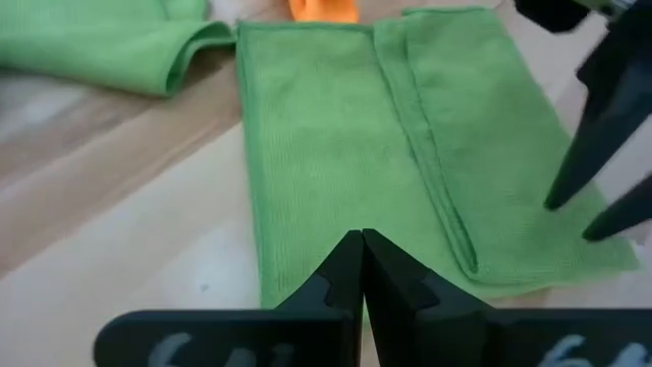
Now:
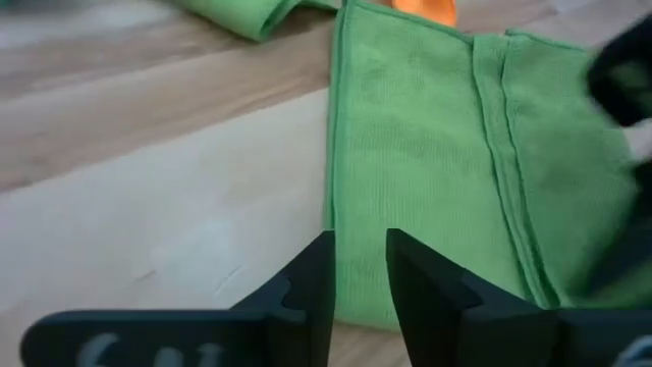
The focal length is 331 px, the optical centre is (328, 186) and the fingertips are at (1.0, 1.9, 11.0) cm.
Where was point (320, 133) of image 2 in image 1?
[241, 164]
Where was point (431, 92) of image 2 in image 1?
[340, 92]
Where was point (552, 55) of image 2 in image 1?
[453, 22]
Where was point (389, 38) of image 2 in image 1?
[290, 51]
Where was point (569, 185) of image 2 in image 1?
[489, 141]
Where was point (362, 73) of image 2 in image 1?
[269, 95]
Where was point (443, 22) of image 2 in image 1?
[344, 21]
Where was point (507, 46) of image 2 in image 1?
[406, 25]
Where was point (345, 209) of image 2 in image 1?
[270, 229]
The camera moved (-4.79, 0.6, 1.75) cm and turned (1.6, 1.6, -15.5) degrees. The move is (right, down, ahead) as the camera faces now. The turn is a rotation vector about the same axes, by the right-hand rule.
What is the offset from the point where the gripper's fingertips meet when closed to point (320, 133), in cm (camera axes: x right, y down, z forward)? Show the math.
Same point in image 1: (241, 164)
Lens distortion: small
With the camera's turn undone = (241, 164) rotated by (-1.6, -1.6, 15.5) degrees = (239, 149)
Shift in x = 239 - 320 = -81 px
Pixels from centre = 239 - 328 = -89 px
Depth = (focal length × move right - pixels from centre × move ahead) / shift = (331 × (-4.79) - (-89) × 1.75) / (-81) = (-1585.49 - (-155.75)) / (-81) = -1429.74 / (-81) = 17.7 cm
Right of the camera = (x - centre x) × depth / focal length = (320 - 328) × 17.7 / 331 = -0.4 cm
Down from the camera = (y - centre y) × depth / focal length = (133 - 186) × 17.7 / 331 = -2.8 cm
Offset = (right, down, depth) - fingertips = (-0.4, -2.8, 17.7) - (1.0, 1.9, 11.0) = (-1.4, -4.7, 6.7) cm
Between the fingers? no
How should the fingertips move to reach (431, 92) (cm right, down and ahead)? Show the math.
Same point in image 1: (340, 92)
Lens distortion: small
With the camera's turn undone = (340, 92) rotated by (-1.6, -1.6, 15.5) degrees = (354, 107)
Shift in x = 354 - 431 = -77 px
Pixels from centre = 354 - 328 = 26 px
Depth = (focal length × move right - pixels from centre × move ahead) / shift = (331 × (-4.79) - 26 × 1.75) / (-77) = (-1585.49 - 45.5) / (-77) = -1630.99 / (-77) = 21.2 cm
Right of the camera = (x - centre x) × depth / focal length = (431 - 328) × 21.2 / 331 = 6.6 cm
Down from the camera = (y - centre y) × depth / focal length = (92 - 186) × 21.2 / 331 = -6.0 cm
Offset = (right, down, depth) - fingertips = (6.6, -6.0, 21.2) - (1.0, 1.9, 11.0) = (5.6, -7.9, 10.2) cm
Between the fingers? no
